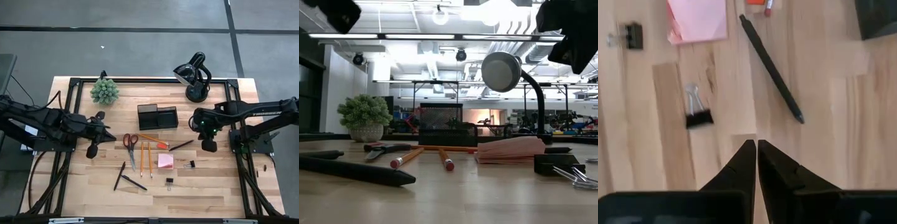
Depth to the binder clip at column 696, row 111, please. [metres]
0.258 metres
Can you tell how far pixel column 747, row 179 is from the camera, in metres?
0.064 metres
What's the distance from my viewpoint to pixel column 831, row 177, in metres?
0.239 metres
